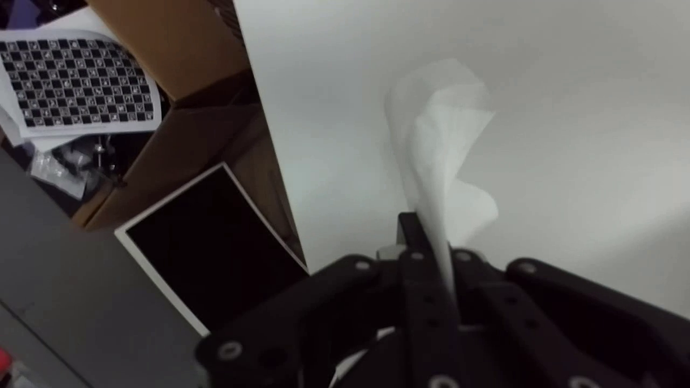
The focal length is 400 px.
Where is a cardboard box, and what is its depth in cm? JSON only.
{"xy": [177, 49], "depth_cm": 78.6}
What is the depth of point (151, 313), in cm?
136.2
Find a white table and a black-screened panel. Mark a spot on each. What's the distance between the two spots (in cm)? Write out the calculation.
White table: pixel (582, 135), depth ≈ 32.6 cm
Black-screened panel: pixel (215, 248), depth ≈ 122.8 cm
Difference across the image ≈ 63.9 cm
Depth difference = 122.8 - 32.6 = 90.2 cm
Total distance = √(difference across the image² + depth difference²) = √(63.9² + 90.2²) = 110.5 cm
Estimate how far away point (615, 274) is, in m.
0.368
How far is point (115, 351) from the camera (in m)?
1.259
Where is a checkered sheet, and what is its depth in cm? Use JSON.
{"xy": [78, 80], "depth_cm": 74.1}
